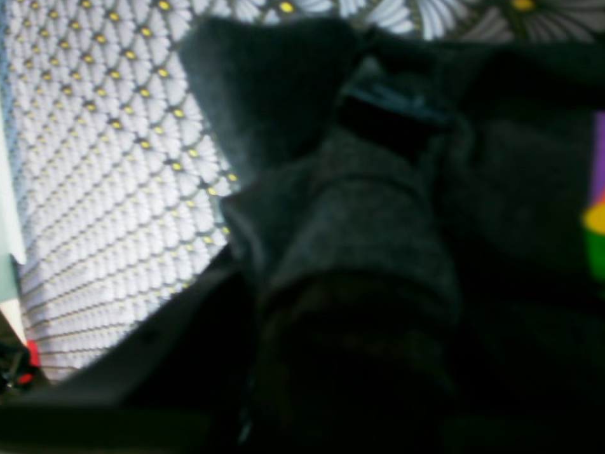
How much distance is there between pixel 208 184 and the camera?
0.242m

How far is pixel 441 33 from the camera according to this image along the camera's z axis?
0.430 feet

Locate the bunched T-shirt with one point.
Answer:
(360, 213)

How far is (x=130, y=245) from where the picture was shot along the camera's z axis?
34.6cm

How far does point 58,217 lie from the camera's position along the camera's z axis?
0.460 m

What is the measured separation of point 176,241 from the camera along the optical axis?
11.26 inches

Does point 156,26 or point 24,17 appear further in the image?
point 24,17

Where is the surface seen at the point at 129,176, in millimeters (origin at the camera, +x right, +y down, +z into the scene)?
(-147, -43, 309)

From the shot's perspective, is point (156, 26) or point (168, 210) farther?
point (168, 210)

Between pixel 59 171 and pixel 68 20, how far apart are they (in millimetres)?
172

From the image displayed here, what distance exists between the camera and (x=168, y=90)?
24.3 cm

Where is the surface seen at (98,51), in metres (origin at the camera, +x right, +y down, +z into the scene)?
(-0.160, -0.139, 0.286)

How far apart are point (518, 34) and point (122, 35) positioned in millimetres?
261

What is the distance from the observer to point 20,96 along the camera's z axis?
16.75 inches

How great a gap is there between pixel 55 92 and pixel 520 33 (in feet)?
1.327

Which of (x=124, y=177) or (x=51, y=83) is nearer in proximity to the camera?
(x=124, y=177)

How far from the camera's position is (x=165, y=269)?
313 mm

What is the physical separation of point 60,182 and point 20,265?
0.370 metres
